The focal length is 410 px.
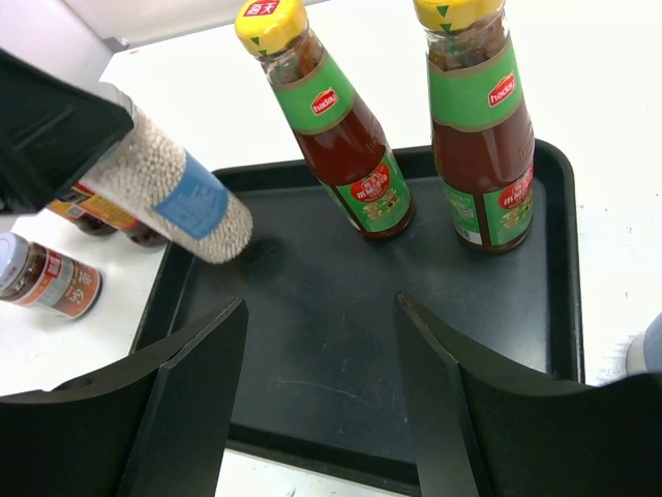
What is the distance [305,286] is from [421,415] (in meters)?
0.24

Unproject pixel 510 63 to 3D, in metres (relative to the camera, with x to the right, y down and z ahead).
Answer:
(0.072, -0.077, 0.164)

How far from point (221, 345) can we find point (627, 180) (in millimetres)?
288

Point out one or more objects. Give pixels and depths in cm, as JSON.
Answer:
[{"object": "blue label", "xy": [194, 201], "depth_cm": 28.3}]

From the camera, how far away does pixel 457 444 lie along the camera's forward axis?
0.07 meters

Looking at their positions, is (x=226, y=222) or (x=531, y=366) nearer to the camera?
(x=531, y=366)

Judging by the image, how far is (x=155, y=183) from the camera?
0.26 m

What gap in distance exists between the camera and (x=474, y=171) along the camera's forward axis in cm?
20.6

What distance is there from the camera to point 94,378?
7.7 centimetres

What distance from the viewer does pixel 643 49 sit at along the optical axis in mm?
308

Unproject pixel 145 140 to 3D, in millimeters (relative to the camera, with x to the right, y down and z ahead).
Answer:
(-113, -67, 243)

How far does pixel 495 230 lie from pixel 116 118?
0.23m

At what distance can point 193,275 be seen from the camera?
0.39 m

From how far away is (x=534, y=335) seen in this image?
0.26 m

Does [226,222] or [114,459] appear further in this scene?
[226,222]

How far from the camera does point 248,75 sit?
503 millimetres

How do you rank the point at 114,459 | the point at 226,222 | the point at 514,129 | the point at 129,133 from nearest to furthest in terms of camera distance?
the point at 114,459, the point at 514,129, the point at 129,133, the point at 226,222

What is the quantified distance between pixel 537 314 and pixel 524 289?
18 mm
